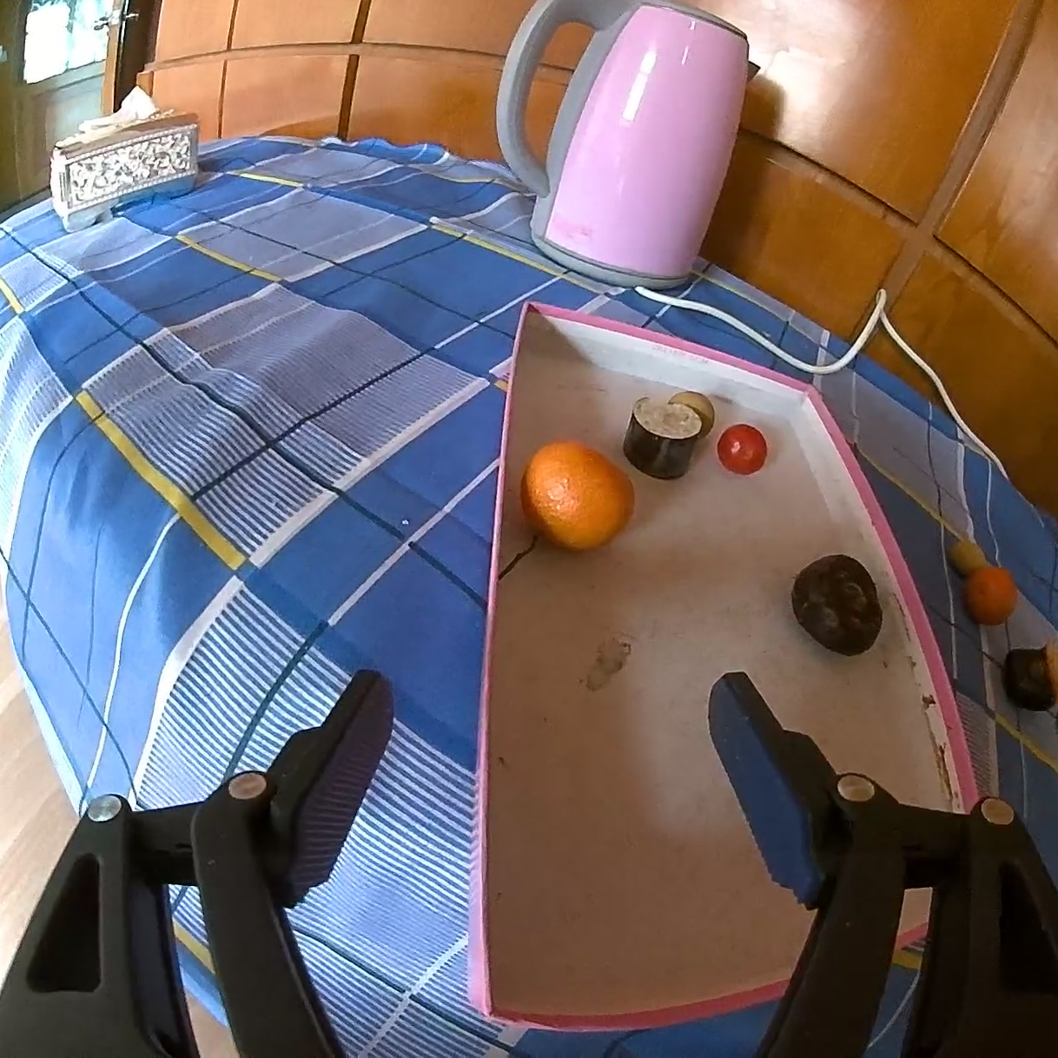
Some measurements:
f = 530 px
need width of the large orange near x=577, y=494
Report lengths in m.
0.039
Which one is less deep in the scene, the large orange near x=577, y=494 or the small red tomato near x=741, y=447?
large orange
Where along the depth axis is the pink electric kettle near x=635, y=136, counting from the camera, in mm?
292
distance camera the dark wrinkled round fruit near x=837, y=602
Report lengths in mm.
188
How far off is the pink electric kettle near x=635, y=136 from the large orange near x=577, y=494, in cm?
29.2
